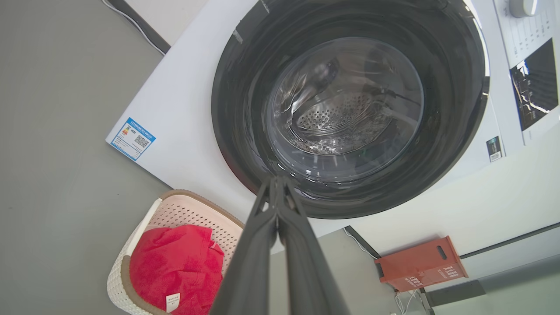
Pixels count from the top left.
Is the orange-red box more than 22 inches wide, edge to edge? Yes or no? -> No.
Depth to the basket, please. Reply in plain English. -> Roughly 18.5 inches from the viewpoint.
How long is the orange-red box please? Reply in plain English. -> I'd put the orange-red box at 18.8 inches.
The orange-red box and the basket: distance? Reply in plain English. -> That's roughly 57.4 inches.
